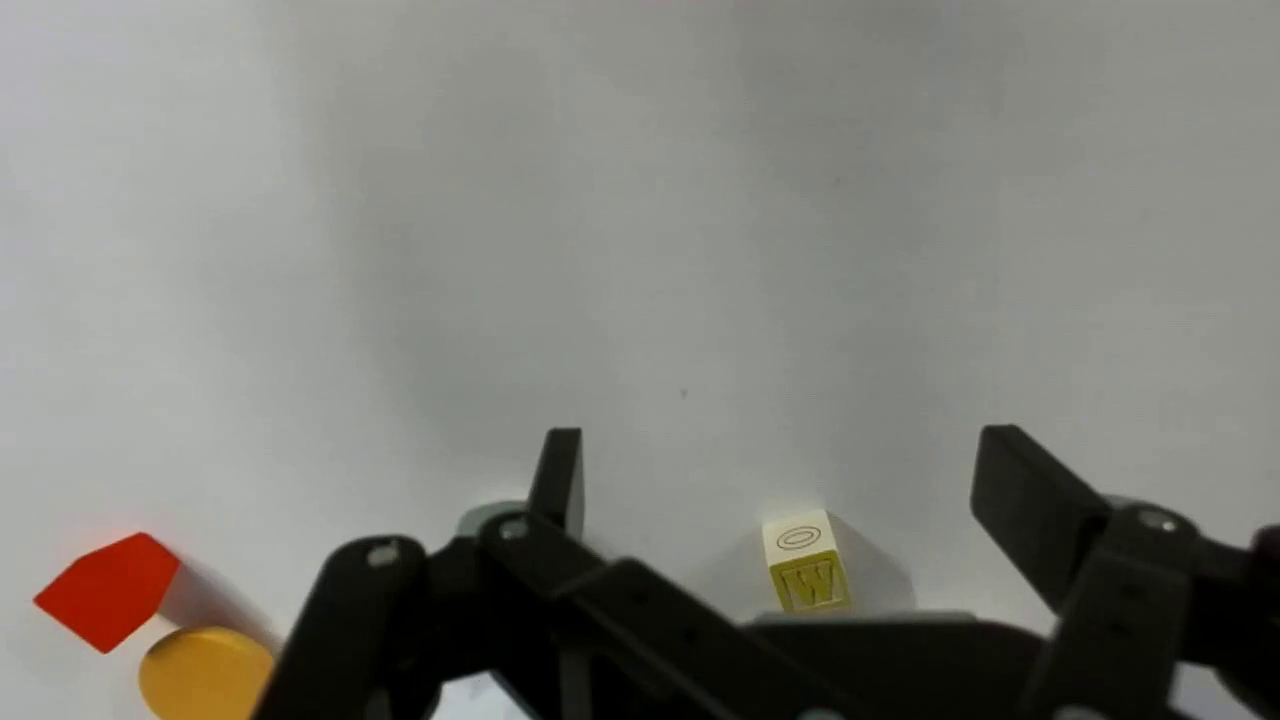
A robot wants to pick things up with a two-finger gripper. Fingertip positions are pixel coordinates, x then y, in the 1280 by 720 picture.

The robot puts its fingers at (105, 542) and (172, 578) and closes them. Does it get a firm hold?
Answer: No

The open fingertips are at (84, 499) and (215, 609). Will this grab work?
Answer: Yes

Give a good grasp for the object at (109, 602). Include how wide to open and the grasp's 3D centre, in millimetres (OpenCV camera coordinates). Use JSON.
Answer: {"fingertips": [[128, 511], [137, 633]], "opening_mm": 75, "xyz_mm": [-249, 102, 357]}

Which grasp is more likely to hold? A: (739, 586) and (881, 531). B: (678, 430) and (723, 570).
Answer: A

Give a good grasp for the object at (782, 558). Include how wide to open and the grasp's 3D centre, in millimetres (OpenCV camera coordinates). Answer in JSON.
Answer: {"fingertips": [[745, 562], [862, 542]], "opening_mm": 52, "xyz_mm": [70, 84, 327]}

